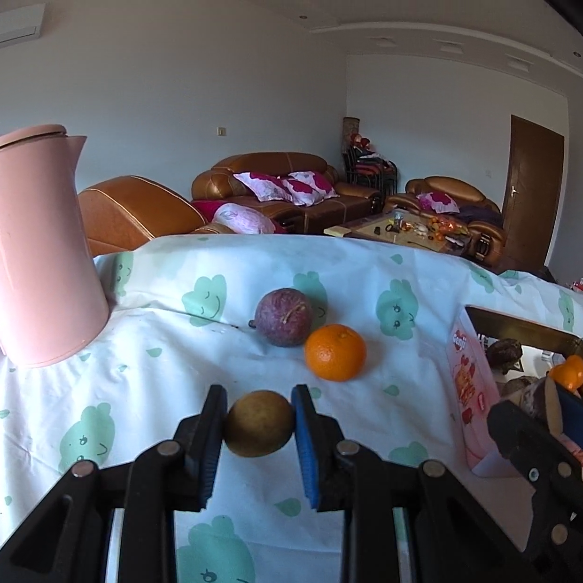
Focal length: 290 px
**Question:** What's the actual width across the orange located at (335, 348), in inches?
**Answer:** 1.8 inches

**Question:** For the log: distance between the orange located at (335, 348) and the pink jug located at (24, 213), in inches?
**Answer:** 10.6 inches

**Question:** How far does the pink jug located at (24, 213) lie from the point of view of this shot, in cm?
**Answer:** 16.4 centimetres

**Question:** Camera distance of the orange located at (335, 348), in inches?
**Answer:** 7.9 inches

